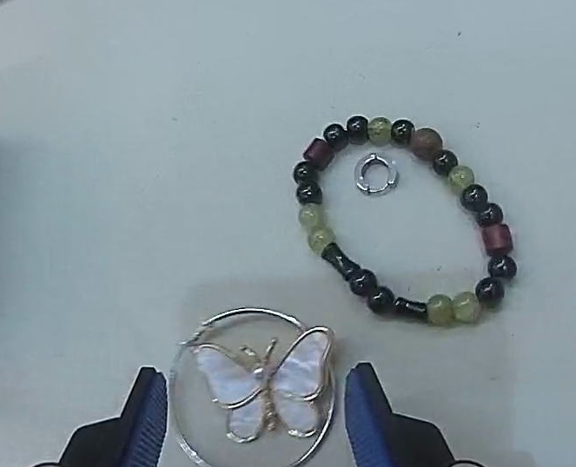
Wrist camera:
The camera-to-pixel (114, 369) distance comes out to 17 cm.
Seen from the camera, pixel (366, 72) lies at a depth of 18 cm.
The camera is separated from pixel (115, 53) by 22 cm.
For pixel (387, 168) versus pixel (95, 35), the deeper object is pixel (95, 35).
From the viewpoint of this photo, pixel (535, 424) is 12 cm away.
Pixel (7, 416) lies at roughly 17 cm from the camera.
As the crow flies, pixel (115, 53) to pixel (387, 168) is 14 cm.
